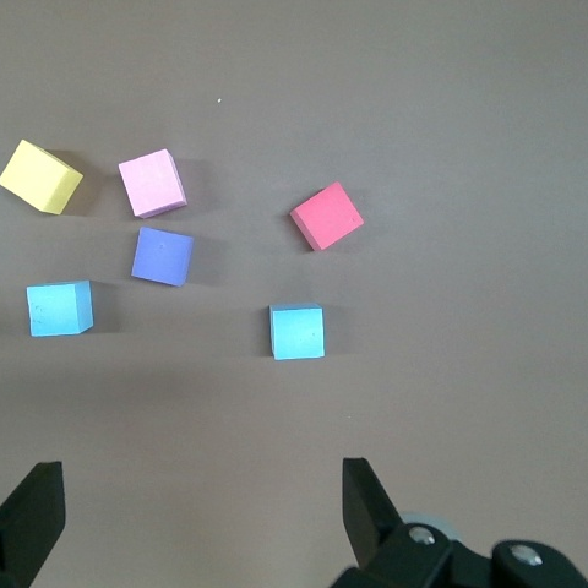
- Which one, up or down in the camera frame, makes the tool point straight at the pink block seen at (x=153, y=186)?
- Up
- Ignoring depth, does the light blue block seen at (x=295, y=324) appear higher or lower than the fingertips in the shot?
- Higher
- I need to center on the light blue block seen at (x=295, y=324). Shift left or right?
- Right
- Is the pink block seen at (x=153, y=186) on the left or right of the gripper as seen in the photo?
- Left
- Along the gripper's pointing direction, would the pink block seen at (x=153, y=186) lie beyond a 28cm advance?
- Yes
